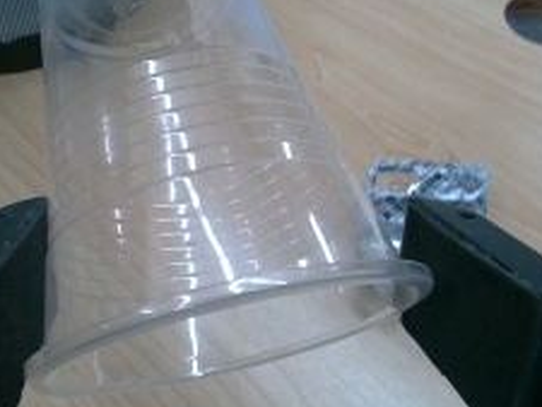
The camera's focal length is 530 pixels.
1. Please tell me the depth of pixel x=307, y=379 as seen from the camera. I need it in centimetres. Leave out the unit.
24.4
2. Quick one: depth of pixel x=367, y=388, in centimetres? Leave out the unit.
24.4
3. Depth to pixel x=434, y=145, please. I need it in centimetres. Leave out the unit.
31.0
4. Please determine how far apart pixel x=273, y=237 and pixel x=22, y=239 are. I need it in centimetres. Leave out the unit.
3.8
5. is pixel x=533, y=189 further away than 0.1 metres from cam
Yes
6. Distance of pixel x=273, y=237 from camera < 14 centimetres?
Yes
